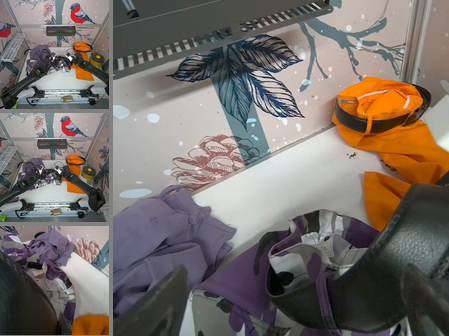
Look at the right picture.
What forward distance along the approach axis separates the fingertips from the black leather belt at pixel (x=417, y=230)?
1.3 in

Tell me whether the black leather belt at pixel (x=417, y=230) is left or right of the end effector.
right

